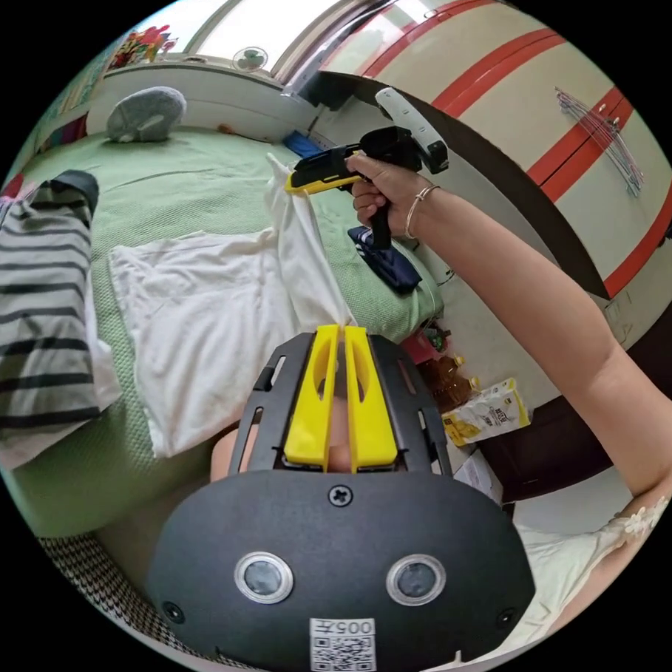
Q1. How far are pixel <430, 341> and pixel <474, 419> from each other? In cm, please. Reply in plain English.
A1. Pixel <430, 341> and pixel <474, 419> are 63.0 centimeters apart.

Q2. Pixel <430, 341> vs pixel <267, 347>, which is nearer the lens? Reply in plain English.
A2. Comparing pixel <430, 341> and pixel <267, 347>, the smaller distance from the camera belongs to pixel <267, 347>.

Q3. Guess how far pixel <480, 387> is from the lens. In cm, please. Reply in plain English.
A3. The picture puts pixel <480, 387> at a depth of 113.1 centimeters.

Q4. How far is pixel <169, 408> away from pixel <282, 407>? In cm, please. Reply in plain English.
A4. A straight line from pixel <169, 408> to pixel <282, 407> would be 26.7 centimeters long.

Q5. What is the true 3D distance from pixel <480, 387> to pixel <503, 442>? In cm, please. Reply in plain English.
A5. The estimated distance from pixel <503, 442> to pixel <480, 387> is 77.1 centimeters.

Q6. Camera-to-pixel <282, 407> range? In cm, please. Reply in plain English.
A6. The estimated depth of pixel <282, 407> from the camera is 7.5 centimeters.

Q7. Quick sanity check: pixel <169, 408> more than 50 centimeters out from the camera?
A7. No.

